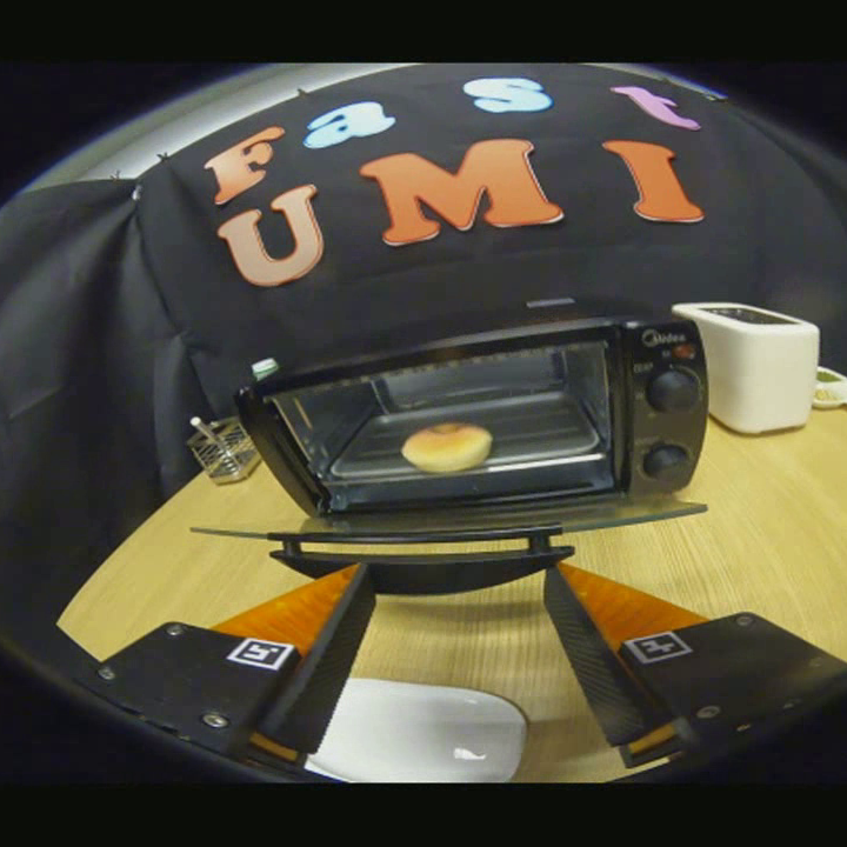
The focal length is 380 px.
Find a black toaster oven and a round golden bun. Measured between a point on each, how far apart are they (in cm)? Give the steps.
Black toaster oven: at (573, 442), depth ≈ 30.1 cm
Round golden bun: at (448, 448), depth ≈ 29.3 cm
Difference across the image ≈ 10.0 cm
Depth difference = 30.1 − 29.3 = 0.8 cm
Straight-line distance = √(difference across the image² + depth difference²) = √(10.0² + 0.8²) = 10.0 cm
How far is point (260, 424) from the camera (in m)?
0.268
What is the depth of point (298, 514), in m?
0.410
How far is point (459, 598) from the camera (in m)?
0.248
